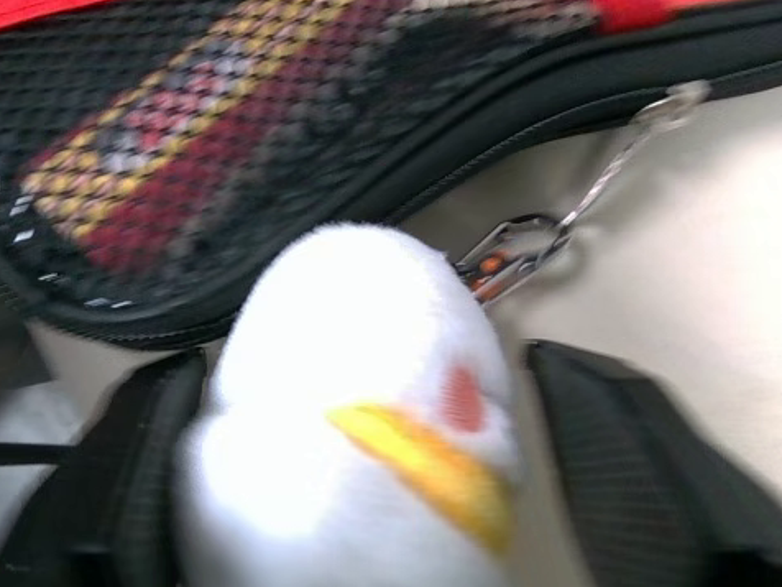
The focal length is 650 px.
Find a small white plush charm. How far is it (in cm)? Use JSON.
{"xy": [349, 482], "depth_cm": 7.1}
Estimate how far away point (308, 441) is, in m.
0.074
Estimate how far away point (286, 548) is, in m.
0.070
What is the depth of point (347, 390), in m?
0.077
